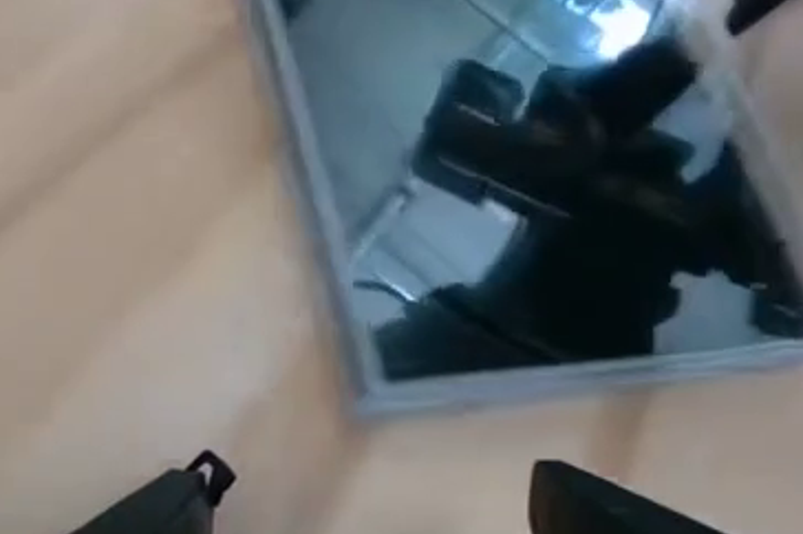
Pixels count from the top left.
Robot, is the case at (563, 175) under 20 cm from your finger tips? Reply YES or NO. YES.
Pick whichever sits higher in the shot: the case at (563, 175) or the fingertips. The case at (563, 175).
